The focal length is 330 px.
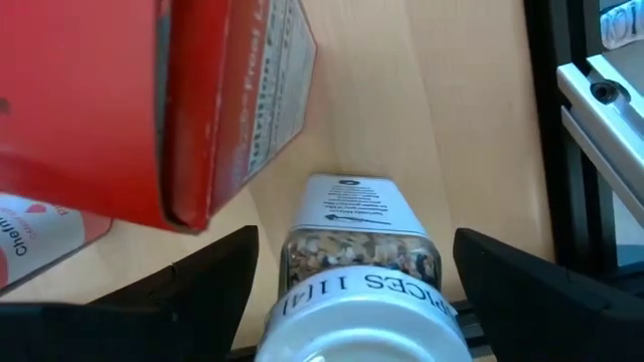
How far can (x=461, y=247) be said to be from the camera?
0.102 m

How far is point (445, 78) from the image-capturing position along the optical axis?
0.149 m

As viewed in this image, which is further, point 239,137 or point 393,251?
point 393,251

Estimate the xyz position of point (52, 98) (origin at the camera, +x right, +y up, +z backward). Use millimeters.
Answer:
(-28, 9, -33)

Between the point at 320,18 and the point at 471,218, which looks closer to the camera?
the point at 320,18

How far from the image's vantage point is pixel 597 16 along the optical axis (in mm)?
138

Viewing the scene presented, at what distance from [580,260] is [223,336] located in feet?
0.576

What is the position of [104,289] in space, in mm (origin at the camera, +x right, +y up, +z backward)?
(-125, -60, -183)

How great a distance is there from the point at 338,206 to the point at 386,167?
62 mm

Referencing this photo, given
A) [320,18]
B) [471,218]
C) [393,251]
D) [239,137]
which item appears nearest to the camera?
[239,137]

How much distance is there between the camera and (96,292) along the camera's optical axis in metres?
0.184

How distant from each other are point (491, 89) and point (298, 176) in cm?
10.0

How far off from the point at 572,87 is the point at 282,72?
0.135 meters

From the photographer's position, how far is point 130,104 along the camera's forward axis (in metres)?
0.033

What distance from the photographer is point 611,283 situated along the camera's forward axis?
6.17 inches

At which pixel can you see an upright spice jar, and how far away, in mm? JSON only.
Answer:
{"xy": [353, 256], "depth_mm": 78}

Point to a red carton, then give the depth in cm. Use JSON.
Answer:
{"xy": [151, 101], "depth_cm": 3.3}

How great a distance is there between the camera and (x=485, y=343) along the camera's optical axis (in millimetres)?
163

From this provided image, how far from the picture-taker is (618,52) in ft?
0.464
